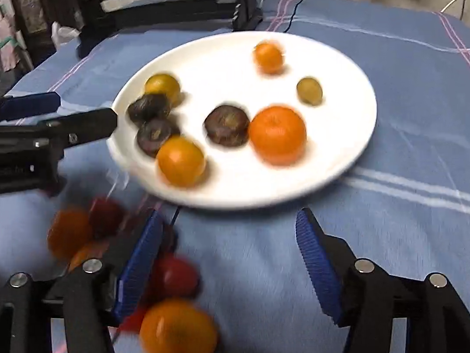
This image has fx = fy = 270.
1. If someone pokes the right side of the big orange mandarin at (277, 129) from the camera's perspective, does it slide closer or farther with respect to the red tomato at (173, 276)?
closer
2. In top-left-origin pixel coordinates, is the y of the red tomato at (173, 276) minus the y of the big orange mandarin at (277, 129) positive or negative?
positive
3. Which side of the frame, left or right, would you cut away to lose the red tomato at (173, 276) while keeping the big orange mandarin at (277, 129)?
left
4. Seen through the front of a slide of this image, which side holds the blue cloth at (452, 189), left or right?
right
